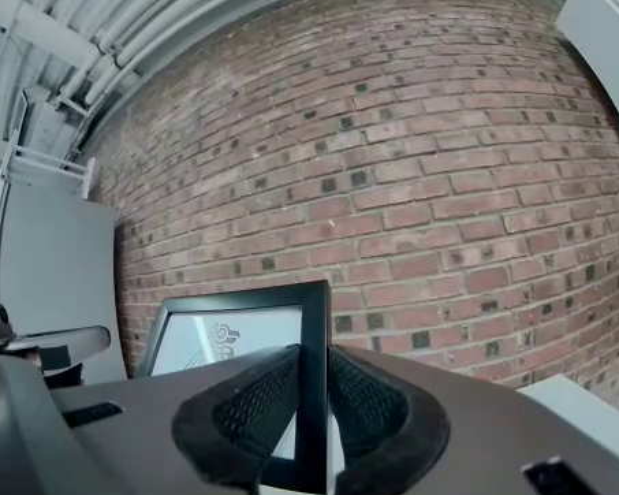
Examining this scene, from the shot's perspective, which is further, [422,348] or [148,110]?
[148,110]

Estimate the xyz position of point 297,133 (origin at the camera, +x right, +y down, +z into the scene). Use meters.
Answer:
(-0.037, -0.330, 0.554)

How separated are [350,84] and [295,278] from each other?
0.59 m

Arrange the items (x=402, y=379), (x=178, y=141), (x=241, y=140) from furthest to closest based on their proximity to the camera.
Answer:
(x=178, y=141) > (x=241, y=140) > (x=402, y=379)

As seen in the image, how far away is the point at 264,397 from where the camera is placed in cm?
7.6

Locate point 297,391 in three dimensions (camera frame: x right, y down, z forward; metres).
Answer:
(-0.007, 0.079, 0.100)

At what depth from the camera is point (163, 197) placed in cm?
71.8

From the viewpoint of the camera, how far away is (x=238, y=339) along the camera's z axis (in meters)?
0.13

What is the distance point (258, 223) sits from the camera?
0.56 m

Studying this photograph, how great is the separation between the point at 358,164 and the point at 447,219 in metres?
0.25

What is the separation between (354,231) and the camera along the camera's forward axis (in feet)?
1.58

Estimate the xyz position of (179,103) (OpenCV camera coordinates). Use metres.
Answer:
(-0.613, -0.674, 0.767)

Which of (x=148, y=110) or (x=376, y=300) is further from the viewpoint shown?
(x=148, y=110)

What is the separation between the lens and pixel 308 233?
0.52 meters

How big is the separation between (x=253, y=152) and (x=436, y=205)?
53.3cm

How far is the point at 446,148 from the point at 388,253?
1.002ft

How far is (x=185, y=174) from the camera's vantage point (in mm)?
687

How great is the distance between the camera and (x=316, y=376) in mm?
102

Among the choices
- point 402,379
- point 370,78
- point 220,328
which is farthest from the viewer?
point 370,78

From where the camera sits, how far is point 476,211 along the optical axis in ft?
1.30

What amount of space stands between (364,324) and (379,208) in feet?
0.91

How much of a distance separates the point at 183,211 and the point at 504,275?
3.160 feet

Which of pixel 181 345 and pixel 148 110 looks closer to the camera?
pixel 181 345
